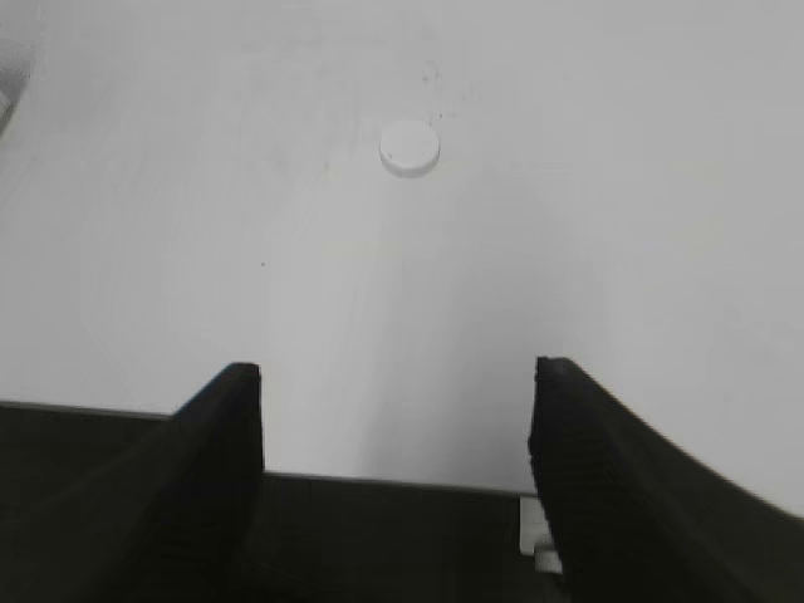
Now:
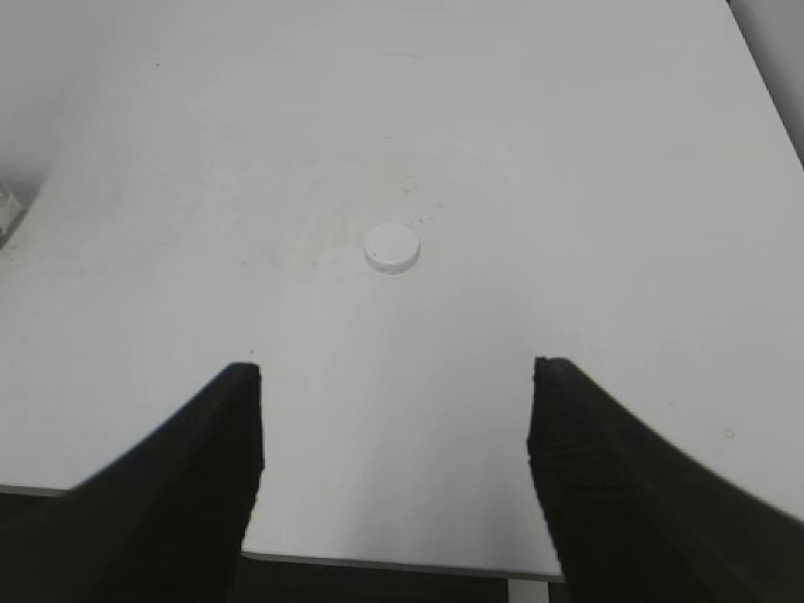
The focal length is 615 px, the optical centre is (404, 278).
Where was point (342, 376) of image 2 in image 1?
[355, 290]
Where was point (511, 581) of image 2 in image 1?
[523, 499]
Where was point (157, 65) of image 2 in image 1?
out of view
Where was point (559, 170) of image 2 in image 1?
[600, 55]
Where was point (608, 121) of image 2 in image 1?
out of view
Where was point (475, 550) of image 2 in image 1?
[490, 471]
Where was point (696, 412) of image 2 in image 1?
[731, 333]
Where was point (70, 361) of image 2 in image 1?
[73, 271]
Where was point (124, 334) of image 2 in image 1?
[127, 243]
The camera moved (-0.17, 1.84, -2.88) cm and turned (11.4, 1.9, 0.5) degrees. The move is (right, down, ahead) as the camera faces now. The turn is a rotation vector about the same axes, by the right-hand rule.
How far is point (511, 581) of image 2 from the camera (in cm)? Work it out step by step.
In image 1: (523, 499)
Lens distortion: small
Corrected for the turn = (523, 499) rotated by (-11.4, -1.9, -0.5) degrees = (515, 647)
Shift in y = 647 - 581 = 66 px
Pixels from centre = 647 - 278 = 369 px
Depth = (focal length * move down - pixels from centre * move ahead) / shift = (615 * 1.84 - 369 * (-2.88)) / 66 = (1131.6 - (-1062.72)) / 66 = 2194.32 / 66 = 33.2 cm
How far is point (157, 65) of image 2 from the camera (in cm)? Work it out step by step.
In image 1: out of view, so can't triangulate
Depth ≈ 55.8 cm
